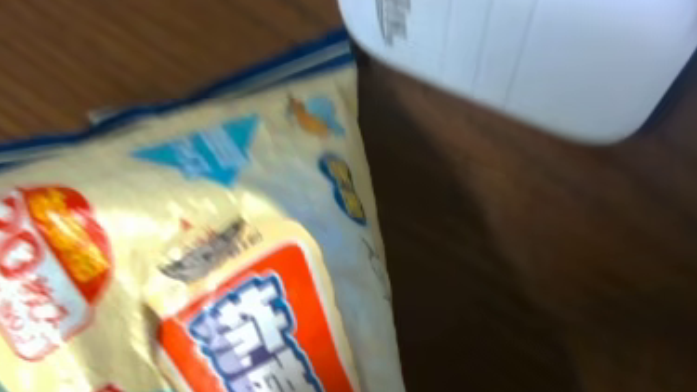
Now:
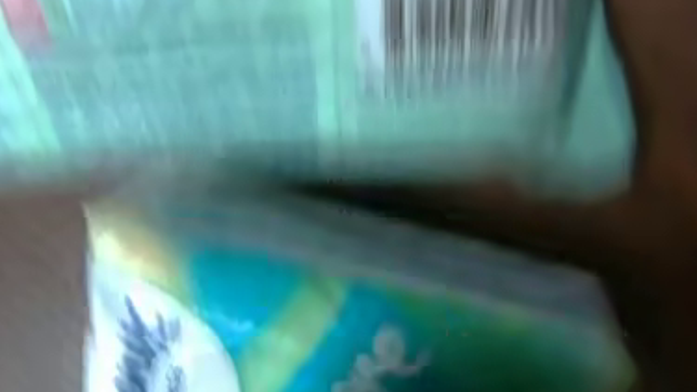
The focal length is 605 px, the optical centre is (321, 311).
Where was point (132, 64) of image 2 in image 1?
out of view
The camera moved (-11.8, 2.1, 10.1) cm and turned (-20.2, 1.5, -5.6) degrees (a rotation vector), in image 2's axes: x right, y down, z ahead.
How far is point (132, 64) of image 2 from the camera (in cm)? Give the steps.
In image 1: out of view, so can't triangulate
Estimated depth: about 8.2 cm
